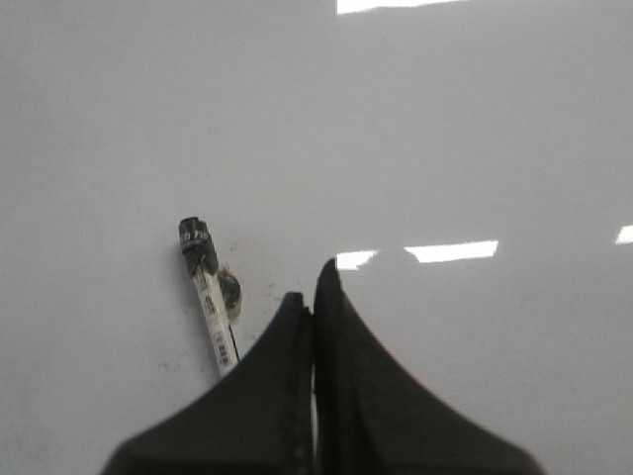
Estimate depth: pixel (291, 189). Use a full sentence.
As far as I can tell, pixel (291, 189) is 14.4 inches from the camera.

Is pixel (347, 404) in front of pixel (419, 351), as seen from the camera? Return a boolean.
true

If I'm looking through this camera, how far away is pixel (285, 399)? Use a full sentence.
Along the camera's viewing axis, pixel (285, 399) is 2.8 inches out.

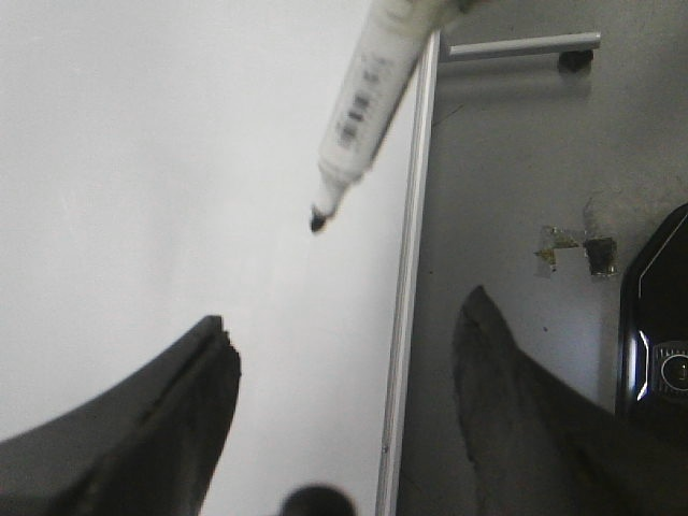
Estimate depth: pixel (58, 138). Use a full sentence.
As far as I can tell, pixel (58, 138) is 13.0 inches from the camera.

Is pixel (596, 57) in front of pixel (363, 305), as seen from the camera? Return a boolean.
false

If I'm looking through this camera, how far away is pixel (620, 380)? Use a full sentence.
Along the camera's viewing axis, pixel (620, 380) is 34.0 inches out.

